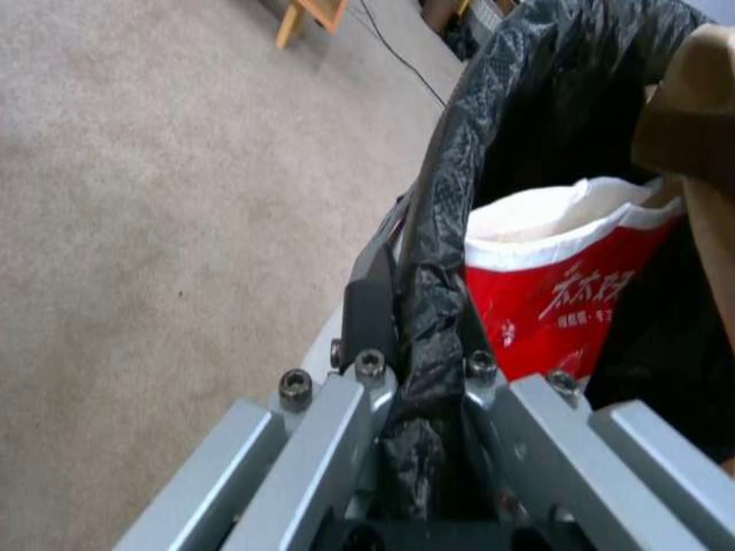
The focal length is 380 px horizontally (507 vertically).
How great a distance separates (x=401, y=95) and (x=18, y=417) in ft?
5.488

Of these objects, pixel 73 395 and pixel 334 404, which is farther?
pixel 73 395

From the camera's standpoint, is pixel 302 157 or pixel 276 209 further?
pixel 302 157

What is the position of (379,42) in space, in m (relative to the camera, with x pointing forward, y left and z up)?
(2.009, -0.060, 0.946)

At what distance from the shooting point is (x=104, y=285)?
56.7cm

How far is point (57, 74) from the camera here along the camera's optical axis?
2.300 ft

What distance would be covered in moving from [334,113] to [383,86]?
1.670 ft

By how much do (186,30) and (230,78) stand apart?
156 millimetres

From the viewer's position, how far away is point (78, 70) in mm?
735

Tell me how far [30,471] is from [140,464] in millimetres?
110

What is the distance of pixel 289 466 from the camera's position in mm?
62

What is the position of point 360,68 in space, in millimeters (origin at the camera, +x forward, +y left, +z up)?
(1643, 36, 687)

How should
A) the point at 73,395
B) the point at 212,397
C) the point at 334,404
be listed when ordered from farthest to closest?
the point at 212,397 → the point at 73,395 → the point at 334,404

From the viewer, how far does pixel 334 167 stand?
112.0 centimetres

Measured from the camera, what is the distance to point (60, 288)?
530 millimetres

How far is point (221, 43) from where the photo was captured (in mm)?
1091

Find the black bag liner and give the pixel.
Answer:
[439,252]

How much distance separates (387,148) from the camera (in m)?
1.399
